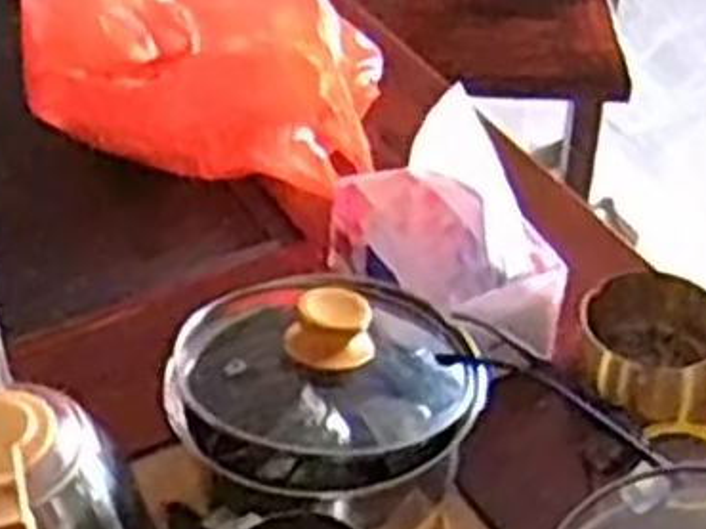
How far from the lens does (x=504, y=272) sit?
30.90 inches

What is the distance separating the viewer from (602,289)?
82.0 cm

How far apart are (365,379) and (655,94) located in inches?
65.07

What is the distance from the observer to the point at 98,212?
0.957 m

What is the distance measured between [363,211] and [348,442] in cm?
20.0

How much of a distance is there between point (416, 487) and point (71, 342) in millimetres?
311

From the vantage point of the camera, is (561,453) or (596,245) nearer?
(561,453)

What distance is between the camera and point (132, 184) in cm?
96.2

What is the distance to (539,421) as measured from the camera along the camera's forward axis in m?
0.774

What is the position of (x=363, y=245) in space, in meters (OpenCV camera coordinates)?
(0.007, -0.012, 0.828)

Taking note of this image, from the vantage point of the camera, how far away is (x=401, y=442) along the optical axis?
0.661 meters

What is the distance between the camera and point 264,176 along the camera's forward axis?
0.933 metres

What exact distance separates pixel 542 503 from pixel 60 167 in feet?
1.417

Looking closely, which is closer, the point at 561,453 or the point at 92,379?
the point at 561,453

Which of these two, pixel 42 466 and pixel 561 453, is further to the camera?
pixel 561 453

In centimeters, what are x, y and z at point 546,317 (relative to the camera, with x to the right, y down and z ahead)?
(11.6, 3.2, 78.8)

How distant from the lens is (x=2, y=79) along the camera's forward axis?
3.236ft

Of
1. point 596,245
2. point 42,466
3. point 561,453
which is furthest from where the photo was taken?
point 596,245

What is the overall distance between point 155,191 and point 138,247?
0.043 meters

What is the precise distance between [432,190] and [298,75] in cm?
18.5

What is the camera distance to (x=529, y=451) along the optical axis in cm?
77.0

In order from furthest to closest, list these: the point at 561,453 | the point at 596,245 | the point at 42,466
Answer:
the point at 596,245 > the point at 561,453 > the point at 42,466

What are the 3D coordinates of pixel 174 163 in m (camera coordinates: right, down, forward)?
(-0.127, -0.072, 0.958)
